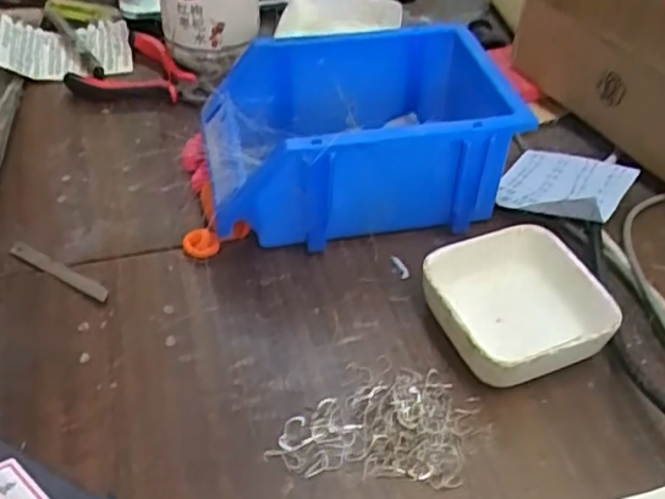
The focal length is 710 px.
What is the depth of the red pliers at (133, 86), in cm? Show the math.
Edges: (65, 74), (197, 81)
Actual size across the view: about 10.1 cm
Apparent size = sqrt((197 - 65)^2 + (81 - 74)^2) = 132 px
Depth = focal length * actual size / apparent size = 710 * 10.1 / 132 = 54.3 cm
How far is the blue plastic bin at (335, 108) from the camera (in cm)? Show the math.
Edges: (204, 150), (538, 122)
Actual size across the view: about 21.3 cm
Apparent size = sqrt((538 - 204)^2 + (150 - 122)^2) = 335 px
Depth = focal length * actual size / apparent size = 710 * 21.3 / 335 = 45.1 cm
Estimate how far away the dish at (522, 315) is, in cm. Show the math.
Edges: (445, 333), (595, 276)
Actual size across the view: about 8.6 cm
Apparent size = sqrt((595 - 445)^2 + (333 - 276)^2) = 160 px
Depth = focal length * actual size / apparent size = 710 * 8.6 / 160 = 38.2 cm
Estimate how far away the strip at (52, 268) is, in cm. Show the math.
Edges: (12, 246), (107, 296)
Actual size across the view: about 6.2 cm
Apparent size = sqrt((107 - 12)^2 + (296 - 246)^2) = 107 px
Depth = focal length * actual size / apparent size = 710 * 6.2 / 107 = 41.1 cm
